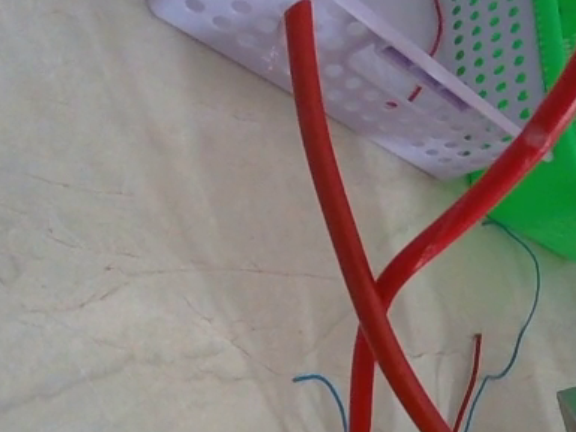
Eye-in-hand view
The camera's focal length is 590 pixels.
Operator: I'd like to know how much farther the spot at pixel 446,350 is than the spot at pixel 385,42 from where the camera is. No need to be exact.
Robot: Around 95 millimetres
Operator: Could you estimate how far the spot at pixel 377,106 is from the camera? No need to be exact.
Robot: Around 335 millimetres
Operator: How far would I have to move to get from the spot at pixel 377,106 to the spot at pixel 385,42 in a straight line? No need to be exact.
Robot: Around 64 millimetres
